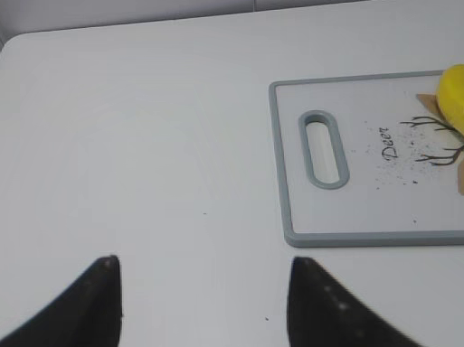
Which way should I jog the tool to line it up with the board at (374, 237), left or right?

right

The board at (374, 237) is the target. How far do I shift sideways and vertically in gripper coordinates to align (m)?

right by 0.151 m / down by 0.116 m

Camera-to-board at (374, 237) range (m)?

0.386 m

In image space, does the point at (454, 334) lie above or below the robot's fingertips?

below

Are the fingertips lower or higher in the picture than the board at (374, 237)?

lower

